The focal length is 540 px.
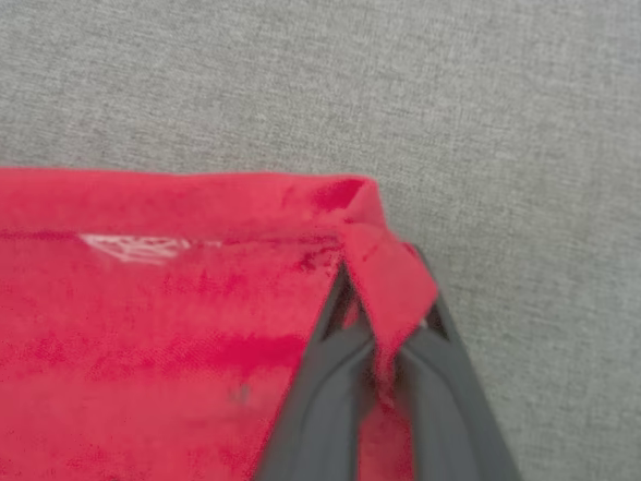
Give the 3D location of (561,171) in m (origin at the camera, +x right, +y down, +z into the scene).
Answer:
(0.079, -0.023, 0.167)

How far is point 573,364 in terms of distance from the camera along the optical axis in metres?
0.153

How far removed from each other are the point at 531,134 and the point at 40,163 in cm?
15.7

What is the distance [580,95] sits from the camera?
174 mm

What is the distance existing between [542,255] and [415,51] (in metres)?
0.081

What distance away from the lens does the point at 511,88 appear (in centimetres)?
17.5

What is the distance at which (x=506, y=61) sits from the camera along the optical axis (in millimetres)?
178

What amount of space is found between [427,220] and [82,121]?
0.375 feet

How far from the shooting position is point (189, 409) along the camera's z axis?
152 mm

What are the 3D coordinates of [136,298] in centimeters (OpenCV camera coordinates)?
(-5.2, 1.6, 15.8)

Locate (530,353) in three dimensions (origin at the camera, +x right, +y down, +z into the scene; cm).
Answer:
(6.2, 3.4, 15.4)

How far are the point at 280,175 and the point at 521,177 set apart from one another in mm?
77

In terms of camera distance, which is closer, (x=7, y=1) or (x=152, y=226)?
(x=152, y=226)

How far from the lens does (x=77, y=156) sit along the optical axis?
6.87 inches

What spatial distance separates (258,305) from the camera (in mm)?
153

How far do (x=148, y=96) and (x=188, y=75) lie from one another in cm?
1.4

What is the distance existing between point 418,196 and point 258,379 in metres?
0.072

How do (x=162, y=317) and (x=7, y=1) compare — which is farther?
(x=7, y=1)

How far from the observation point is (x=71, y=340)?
15.8 centimetres

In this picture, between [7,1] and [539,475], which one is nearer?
[539,475]

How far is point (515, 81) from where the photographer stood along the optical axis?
0.578 ft
